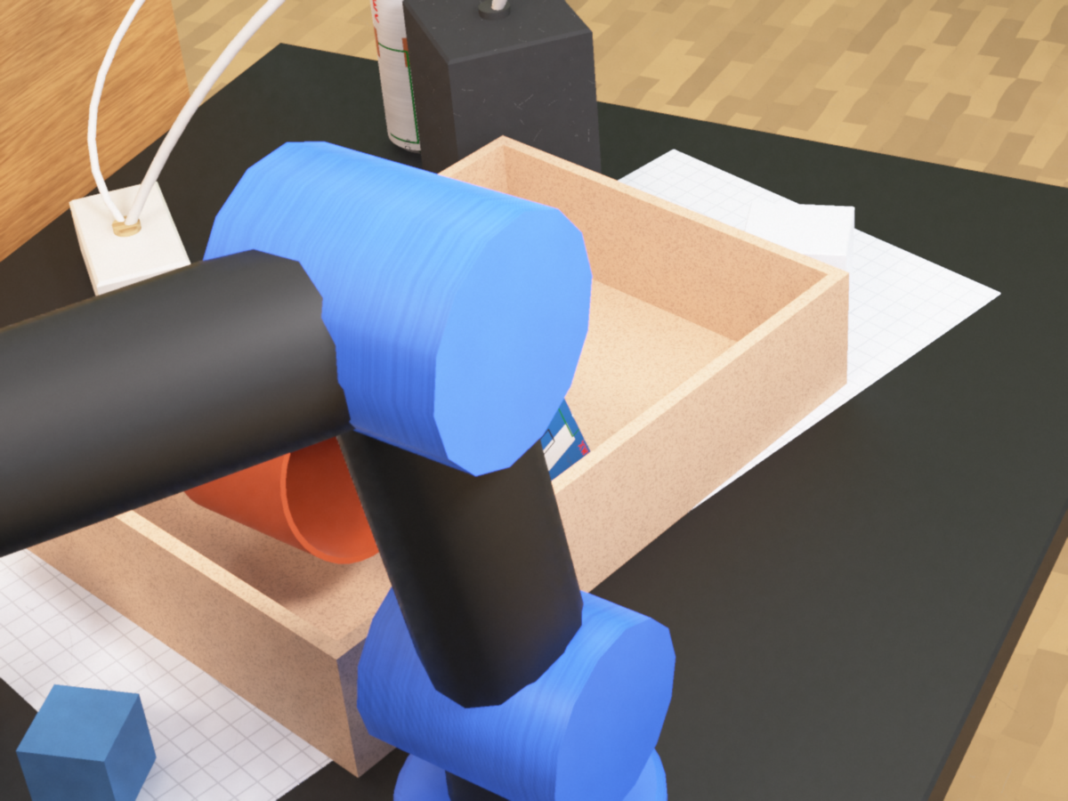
<question>Which is closer to where the photo was taken from, pixel (238, 667) or pixel (935, 143)? Answer in JSON.</question>
<answer>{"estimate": "pixel (238, 667)"}</answer>
<question>Which is closer to where the photo was taken from, the cube at (87, 746) or pixel (553, 730)? Answer in JSON.</question>
<answer>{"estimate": "pixel (553, 730)"}</answer>
<question>Which is closer to where the photo was taken from, pixel (970, 561) or pixel (603, 121)? Answer in JSON.</question>
<answer>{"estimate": "pixel (970, 561)"}</answer>
<question>Which is closer to where the photo was taken from, pixel (350, 756) or pixel (697, 117)? Answer in JSON.</question>
<answer>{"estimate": "pixel (350, 756)"}</answer>
<question>Find the distance between pixel (935, 143) and the cube at (87, 746). Measure in inches. Answer in JSON.</question>
<answer>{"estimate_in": 73.3}</answer>
